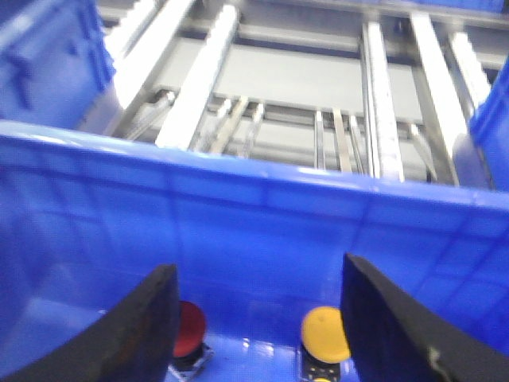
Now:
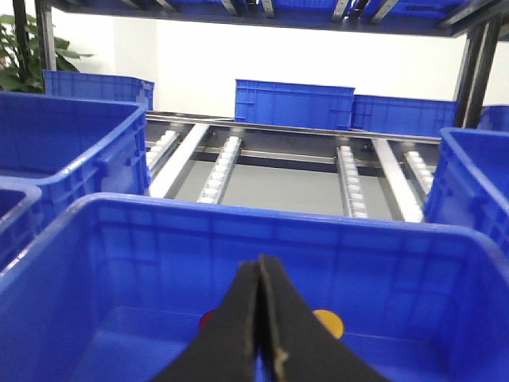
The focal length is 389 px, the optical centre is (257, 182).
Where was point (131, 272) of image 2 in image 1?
[67, 227]
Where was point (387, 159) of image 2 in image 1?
[427, 43]
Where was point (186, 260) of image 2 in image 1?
[139, 220]
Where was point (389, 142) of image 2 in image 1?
[432, 18]
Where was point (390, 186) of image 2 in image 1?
[428, 83]
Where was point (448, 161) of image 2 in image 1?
out of view
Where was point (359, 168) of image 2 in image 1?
[389, 55]
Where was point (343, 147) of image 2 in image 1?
[371, 24]
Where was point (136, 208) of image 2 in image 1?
[49, 150]
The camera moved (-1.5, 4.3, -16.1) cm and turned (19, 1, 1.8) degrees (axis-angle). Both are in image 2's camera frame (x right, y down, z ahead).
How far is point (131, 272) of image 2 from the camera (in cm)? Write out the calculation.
Same point in image 1: (67, 227)
Lens distortion: small
With the camera's turn undone = (67, 227) rotated by (-19, -1, -1.8) degrees = (42, 377)
Parallax in y = 377 − 272 = 105 px
Pixels from centre = 377 − 182 = 195 px
Depth = (focal length × move down − pixels from centre × move ahead) ÷ parallax = (389 × 4.3 − 195 × (-16.1)) ÷ 105 = (1672.7 − (-3139.5)) ÷ 105 = 4812.2 ÷ 105 = 45.8 cm
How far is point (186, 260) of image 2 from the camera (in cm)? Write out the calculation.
Same point in image 1: (139, 220)
Lens distortion: small
With the camera's turn undone = (139, 220) rotated by (-19, -1, -1.8) degrees = (123, 365)
Parallax in y = 365 − 260 = 105 px
Pixels from centre = 365 − 182 = 183 px
Depth = (focal length × move down − pixels from centre × move ahead) ÷ parallax = (389 × 4.3 − 183 × (-16.1)) ÷ 105 = (1672.7 − (-2946.3)) ÷ 105 = 4619 ÷ 105 = 44.0 cm
